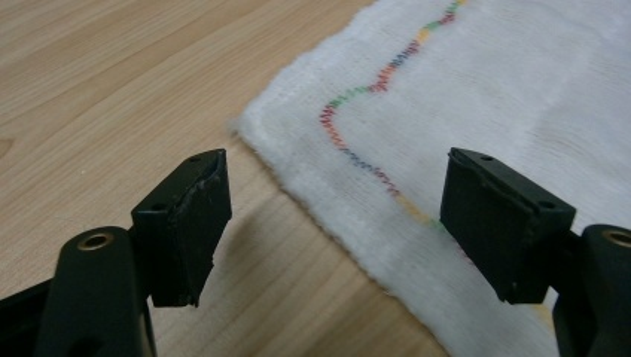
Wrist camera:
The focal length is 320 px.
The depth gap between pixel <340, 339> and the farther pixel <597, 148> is 29 mm.
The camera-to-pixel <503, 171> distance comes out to 81 mm.
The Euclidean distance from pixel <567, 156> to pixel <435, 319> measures 83 mm.
